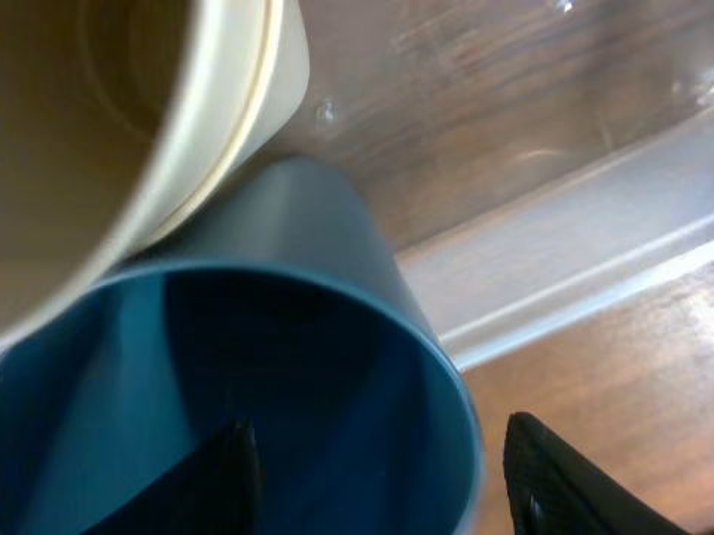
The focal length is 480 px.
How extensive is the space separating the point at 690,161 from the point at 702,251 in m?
0.112

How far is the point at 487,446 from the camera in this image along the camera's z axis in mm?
293

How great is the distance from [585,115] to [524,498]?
20.7 centimetres

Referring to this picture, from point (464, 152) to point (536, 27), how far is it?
2.58 inches

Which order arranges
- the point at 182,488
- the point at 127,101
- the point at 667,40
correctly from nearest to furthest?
the point at 182,488
the point at 127,101
the point at 667,40

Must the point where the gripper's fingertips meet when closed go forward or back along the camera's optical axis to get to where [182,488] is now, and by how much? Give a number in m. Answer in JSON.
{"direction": "back", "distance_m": 0.028}

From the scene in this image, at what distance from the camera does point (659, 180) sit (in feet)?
0.788

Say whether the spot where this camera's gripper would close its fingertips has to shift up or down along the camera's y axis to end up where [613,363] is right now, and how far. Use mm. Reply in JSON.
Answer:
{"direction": "down", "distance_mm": 23}

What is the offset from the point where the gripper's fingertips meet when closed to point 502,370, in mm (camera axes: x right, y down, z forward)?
(80, 26, 182)

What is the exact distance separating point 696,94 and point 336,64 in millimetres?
178

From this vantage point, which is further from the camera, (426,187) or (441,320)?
(441,320)

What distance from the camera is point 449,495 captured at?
99 mm

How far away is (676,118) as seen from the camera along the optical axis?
23.1 centimetres

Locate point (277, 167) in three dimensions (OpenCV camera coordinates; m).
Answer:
(-0.036, -0.045, 0.222)

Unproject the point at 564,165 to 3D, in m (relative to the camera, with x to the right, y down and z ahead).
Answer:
(0.106, -0.052, 0.240)

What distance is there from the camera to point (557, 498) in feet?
0.221

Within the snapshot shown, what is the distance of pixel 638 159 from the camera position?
0.237 meters

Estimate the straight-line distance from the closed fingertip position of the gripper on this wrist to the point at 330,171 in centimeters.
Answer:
16.7

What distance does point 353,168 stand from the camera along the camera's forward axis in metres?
0.242

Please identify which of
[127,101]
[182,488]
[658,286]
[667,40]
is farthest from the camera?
[658,286]

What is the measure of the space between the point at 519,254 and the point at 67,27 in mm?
215

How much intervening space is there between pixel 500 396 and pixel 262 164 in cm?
18.8

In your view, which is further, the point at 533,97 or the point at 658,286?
the point at 658,286

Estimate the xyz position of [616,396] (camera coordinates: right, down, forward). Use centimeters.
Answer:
(15.7, 7.8, 28.1)

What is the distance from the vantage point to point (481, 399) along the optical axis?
283 mm

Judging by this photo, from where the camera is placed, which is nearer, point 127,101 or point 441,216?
point 127,101

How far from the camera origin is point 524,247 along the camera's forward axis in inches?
9.97
